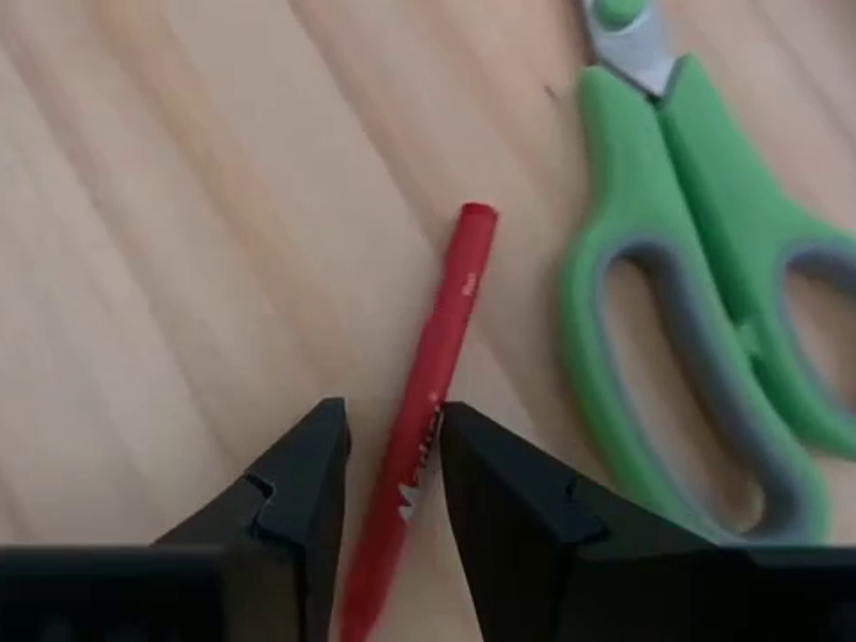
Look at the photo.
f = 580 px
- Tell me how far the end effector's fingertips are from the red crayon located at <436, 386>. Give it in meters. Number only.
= 0.011
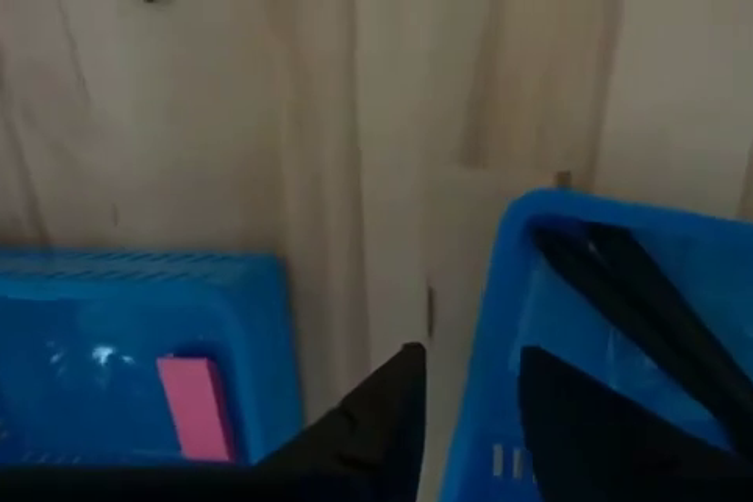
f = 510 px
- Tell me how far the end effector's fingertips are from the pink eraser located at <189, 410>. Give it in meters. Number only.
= 0.130
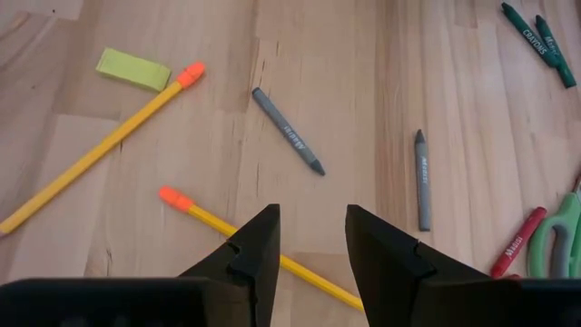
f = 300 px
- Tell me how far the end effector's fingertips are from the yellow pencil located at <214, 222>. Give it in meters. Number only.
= 0.116
